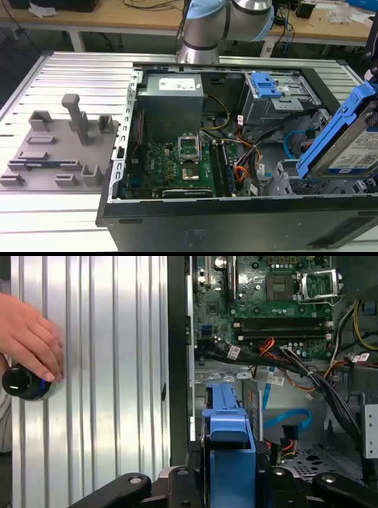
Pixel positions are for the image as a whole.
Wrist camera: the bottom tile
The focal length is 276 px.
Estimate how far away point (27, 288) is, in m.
0.465
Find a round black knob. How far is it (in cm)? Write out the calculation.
Pixel: (22, 384)
Endpoints: (18, 397), (33, 372)
Apparent size = √((33 − 18)² + (397 − 372)²) = 29 px
Real size ≈ 4.2 cm
Distance from the camera = focal length × real size / apparent size = 276 × 4.2 / 29 = 40.0 cm
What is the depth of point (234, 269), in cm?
38.2
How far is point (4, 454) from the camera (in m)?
0.486
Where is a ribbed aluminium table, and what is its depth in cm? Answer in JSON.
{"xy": [112, 351], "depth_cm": 46.5}
